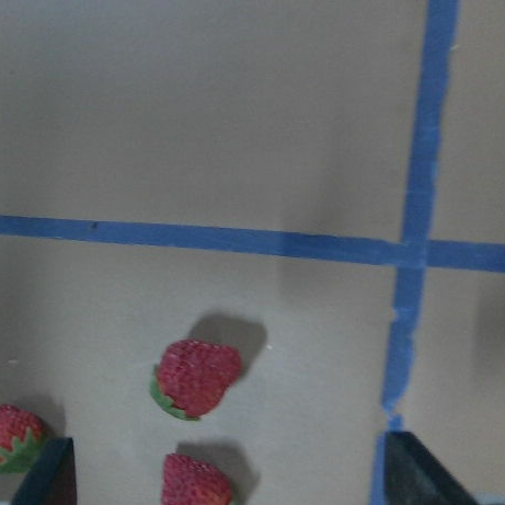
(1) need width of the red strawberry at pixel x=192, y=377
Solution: 2.8 cm.
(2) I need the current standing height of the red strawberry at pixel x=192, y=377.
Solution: 3.0 cm.
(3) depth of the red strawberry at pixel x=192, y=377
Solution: 19.8 cm.
